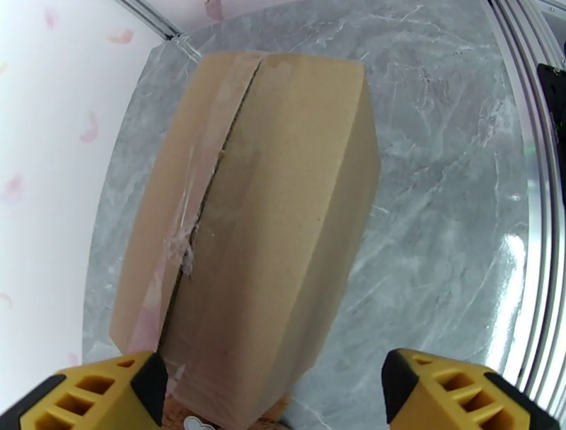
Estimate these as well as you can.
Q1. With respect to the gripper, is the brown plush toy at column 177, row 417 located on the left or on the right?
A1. left

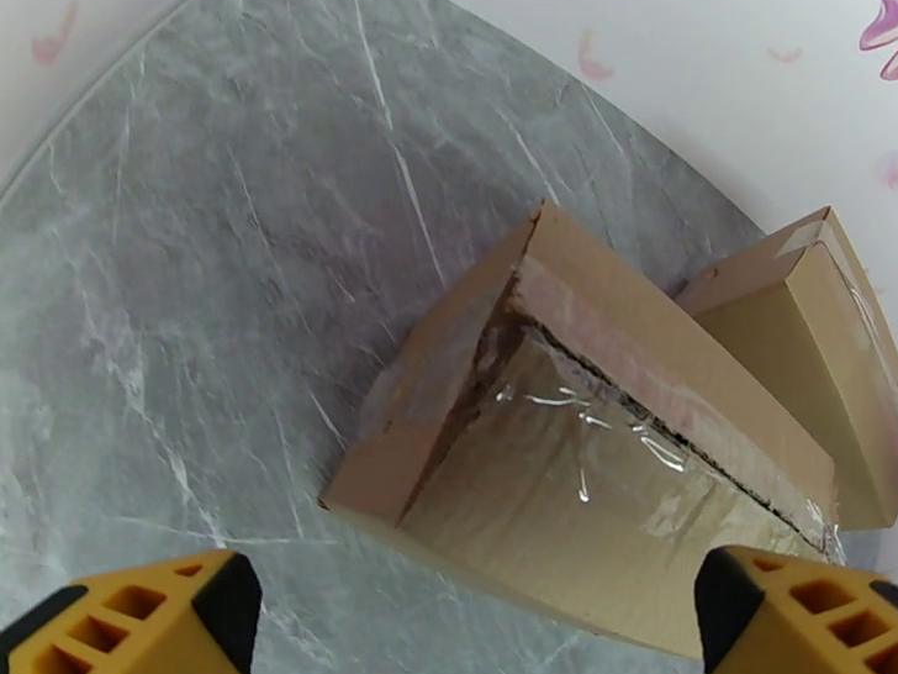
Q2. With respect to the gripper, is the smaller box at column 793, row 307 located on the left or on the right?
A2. right

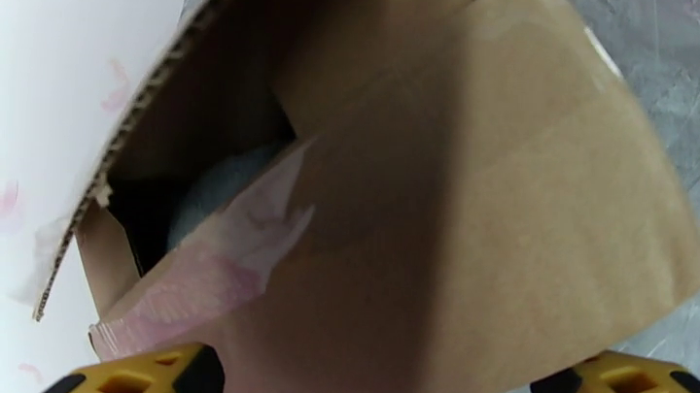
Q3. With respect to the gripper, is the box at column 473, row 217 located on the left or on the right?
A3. right

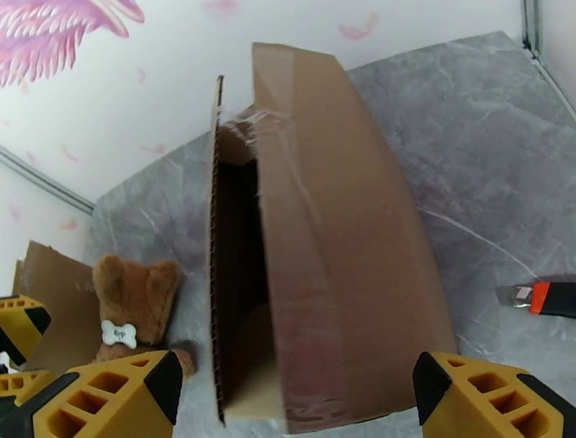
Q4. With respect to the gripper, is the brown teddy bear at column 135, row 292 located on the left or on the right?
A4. left

